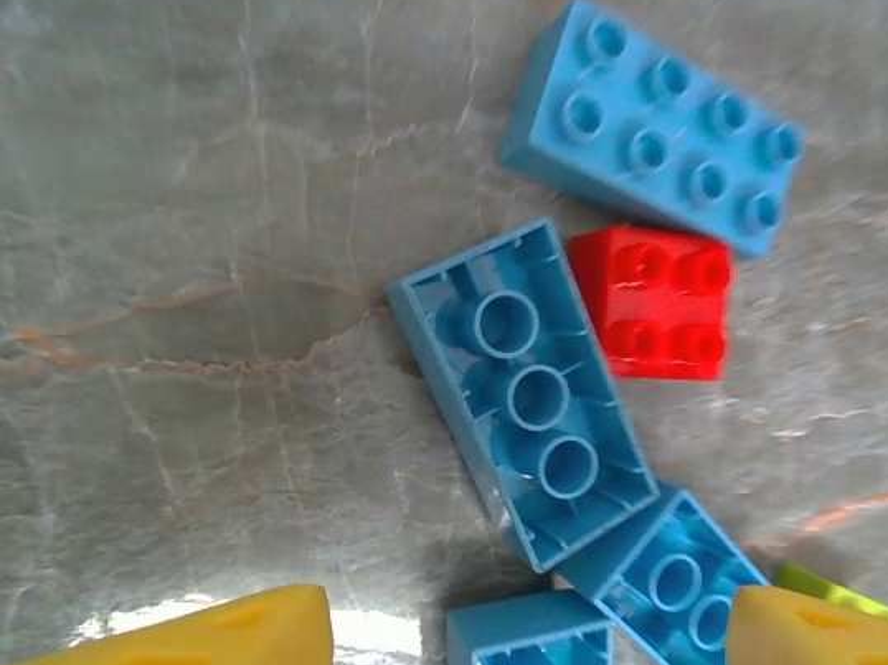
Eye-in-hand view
Question: If the blue brick at (x=492, y=317) slid steadily leftward across the picture while the red lego at (x=651, y=284) stayed put, would their side-to-side gap shrink at first?
Answer: no

Question: If I stand where the camera is, which way do I move my hand to go from the blue brick at (x=492, y=317) to the red lego at (x=651, y=284), right or left?
Answer: right

Question: A curtain is raised over the photo from its bottom edge. Which of the red lego at (x=651, y=284) or the light blue lego at (x=621, y=122) gets covered first?
Answer: the red lego

